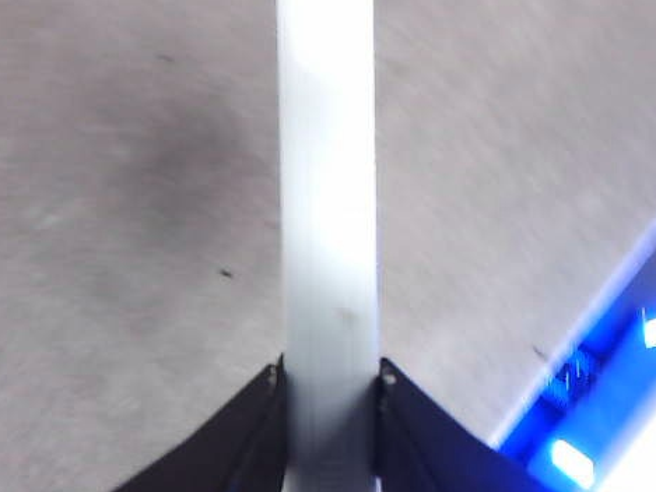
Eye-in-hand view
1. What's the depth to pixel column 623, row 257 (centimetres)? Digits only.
30.6
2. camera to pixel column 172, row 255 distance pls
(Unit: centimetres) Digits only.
32.2
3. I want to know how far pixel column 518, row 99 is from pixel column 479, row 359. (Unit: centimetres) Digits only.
13.2
